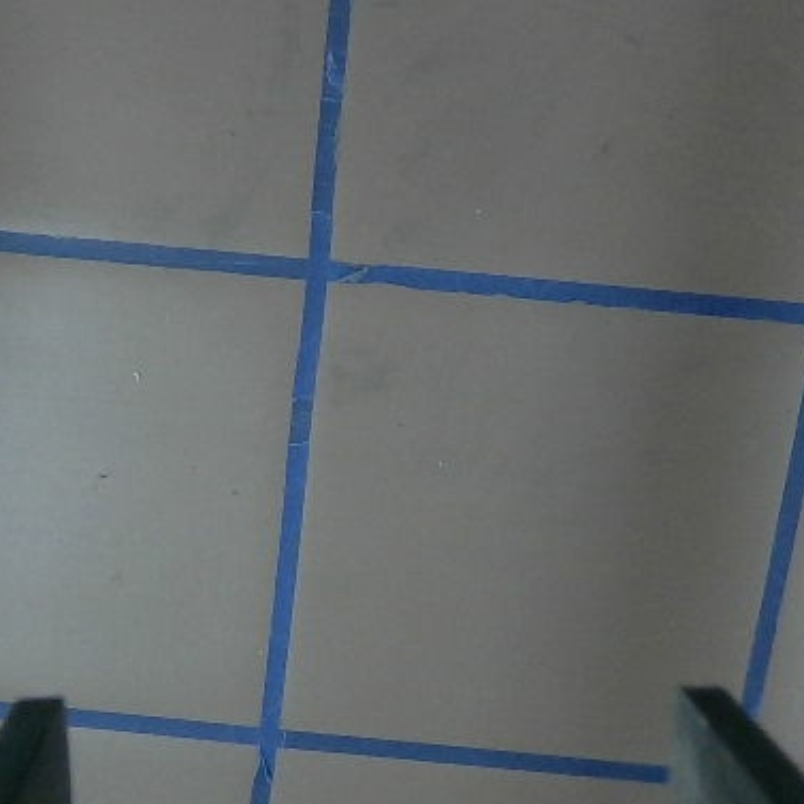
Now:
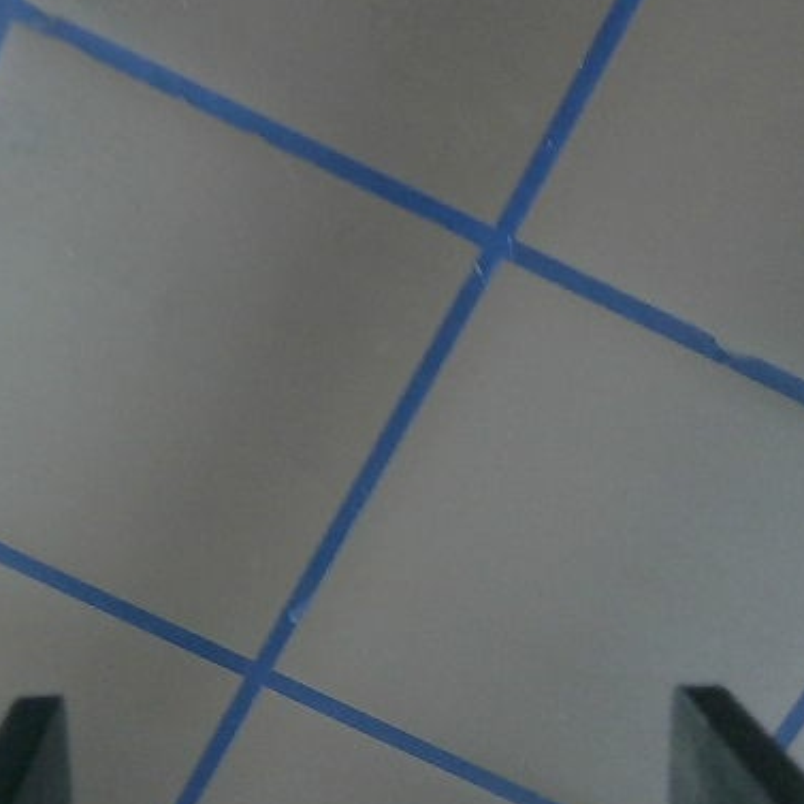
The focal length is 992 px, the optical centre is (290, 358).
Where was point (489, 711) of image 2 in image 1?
out of view
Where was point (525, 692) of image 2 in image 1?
out of view
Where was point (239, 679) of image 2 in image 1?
hidden
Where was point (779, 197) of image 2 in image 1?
out of view
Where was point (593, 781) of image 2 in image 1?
out of view
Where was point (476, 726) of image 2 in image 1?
out of view
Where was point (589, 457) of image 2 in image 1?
out of view
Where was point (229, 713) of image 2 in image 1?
out of view
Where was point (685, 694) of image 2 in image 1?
on the gripper
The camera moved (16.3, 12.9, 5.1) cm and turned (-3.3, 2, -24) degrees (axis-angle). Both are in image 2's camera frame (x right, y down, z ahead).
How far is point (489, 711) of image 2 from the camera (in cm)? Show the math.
Match in image 1: out of view, so can't triangulate
Depth ~ 46.9 cm
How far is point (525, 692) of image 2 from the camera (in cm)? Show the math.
Match in image 1: out of view, so can't triangulate
Depth ~ 46.5 cm
